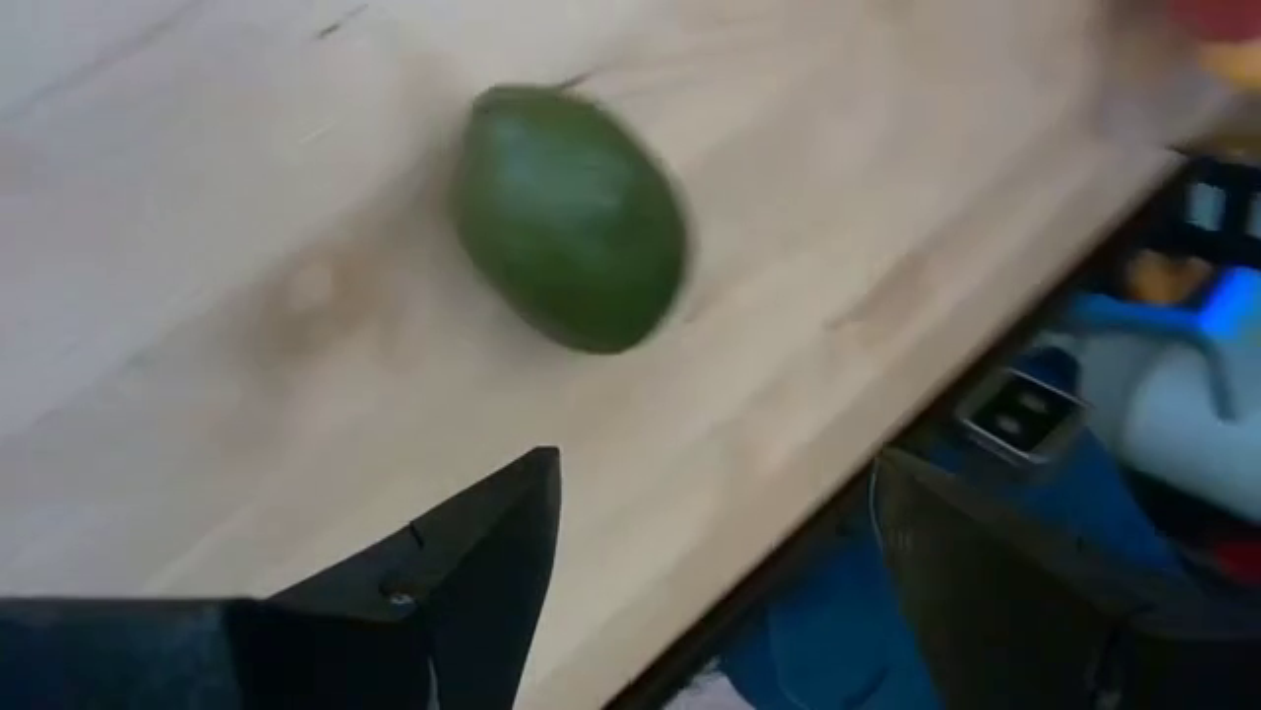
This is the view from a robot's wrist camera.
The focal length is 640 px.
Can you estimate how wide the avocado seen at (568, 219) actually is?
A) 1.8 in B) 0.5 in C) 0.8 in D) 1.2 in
A

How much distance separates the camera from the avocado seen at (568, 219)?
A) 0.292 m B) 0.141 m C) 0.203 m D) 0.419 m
B

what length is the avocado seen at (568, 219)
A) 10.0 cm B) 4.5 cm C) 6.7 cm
C

